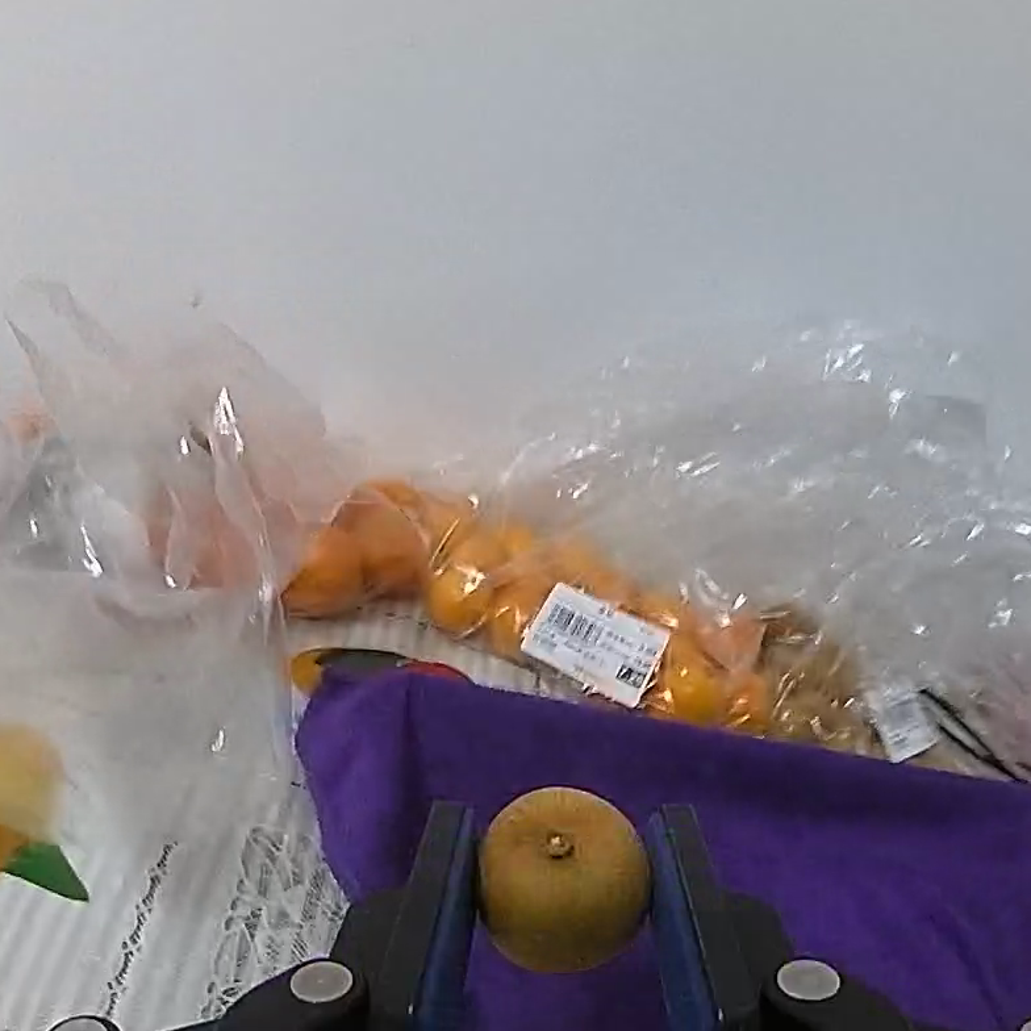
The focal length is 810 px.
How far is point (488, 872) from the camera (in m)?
0.107
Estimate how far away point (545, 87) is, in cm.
33.1
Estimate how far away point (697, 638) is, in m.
0.361
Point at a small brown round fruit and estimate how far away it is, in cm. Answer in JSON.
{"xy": [562, 863], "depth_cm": 10.5}
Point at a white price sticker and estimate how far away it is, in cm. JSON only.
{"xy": [576, 631], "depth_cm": 35.5}
